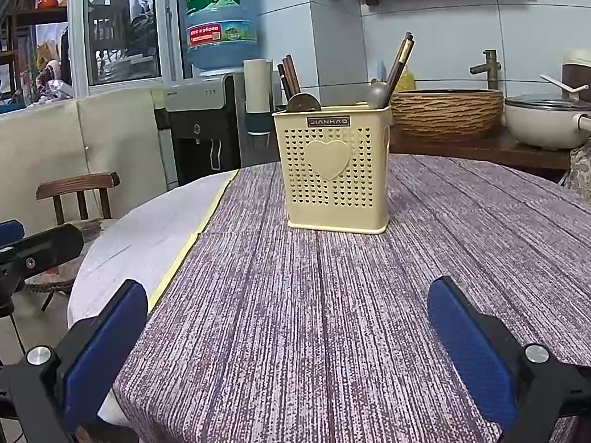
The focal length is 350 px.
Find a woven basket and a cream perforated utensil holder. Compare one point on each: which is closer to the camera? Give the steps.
Woven basket: at (438, 115), depth ≈ 90.6 cm
Cream perforated utensil holder: at (334, 150), depth ≈ 41.4 cm
Comparison: 41.4 < 90.6
Closer to the camera: cream perforated utensil holder
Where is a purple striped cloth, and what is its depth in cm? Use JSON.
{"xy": [290, 369], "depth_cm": 22.2}
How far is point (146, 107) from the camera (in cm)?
117.4
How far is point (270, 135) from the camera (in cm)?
110.4
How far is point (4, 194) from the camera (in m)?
0.765
